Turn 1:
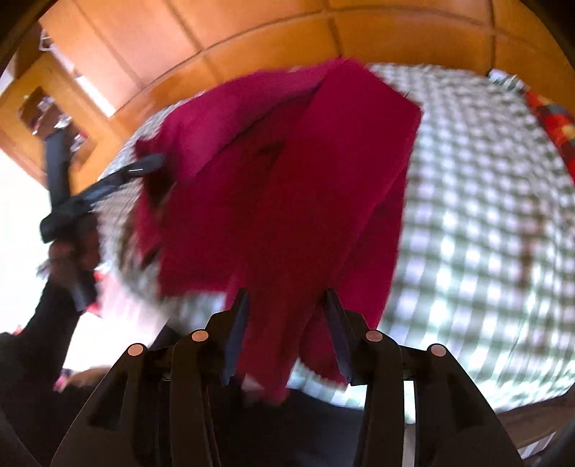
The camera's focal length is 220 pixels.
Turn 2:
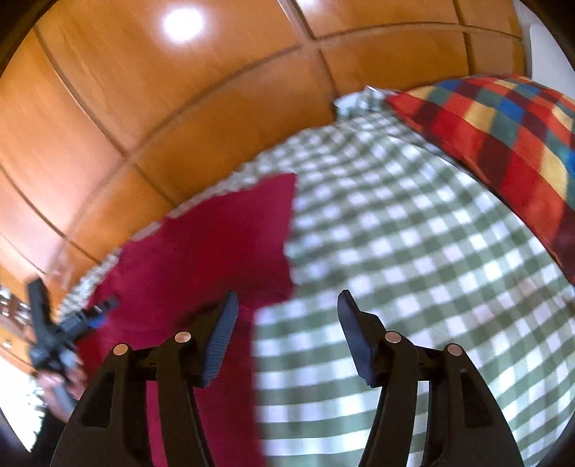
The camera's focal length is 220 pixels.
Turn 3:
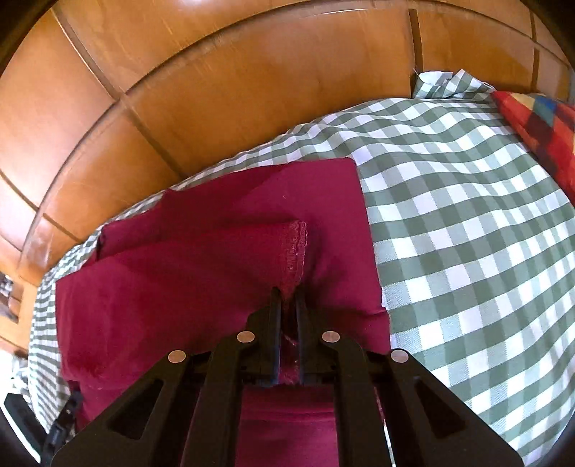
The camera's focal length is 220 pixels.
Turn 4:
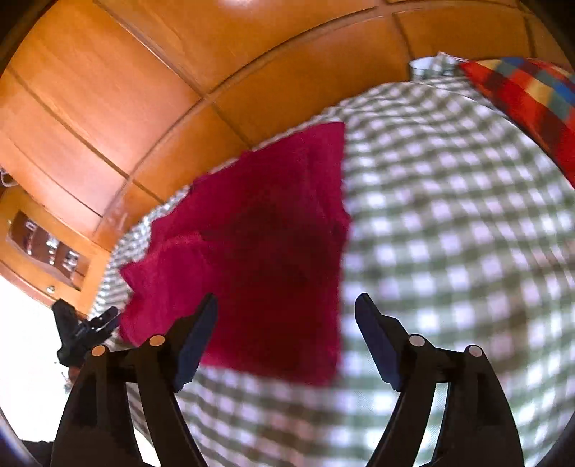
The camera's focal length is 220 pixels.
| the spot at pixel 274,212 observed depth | 0.241 metres |
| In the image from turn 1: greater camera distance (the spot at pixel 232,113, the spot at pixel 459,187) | the spot at pixel 232,113 |
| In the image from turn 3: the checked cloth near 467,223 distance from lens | 0.115 metres |
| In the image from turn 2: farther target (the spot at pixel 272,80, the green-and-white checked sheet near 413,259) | the spot at pixel 272,80 |
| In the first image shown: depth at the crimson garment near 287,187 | 0.191 metres |
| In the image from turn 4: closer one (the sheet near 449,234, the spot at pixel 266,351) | the sheet near 449,234 |
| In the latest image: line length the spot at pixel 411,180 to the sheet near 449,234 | 0.069 metres |
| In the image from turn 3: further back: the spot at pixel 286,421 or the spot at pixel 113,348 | the spot at pixel 113,348 |
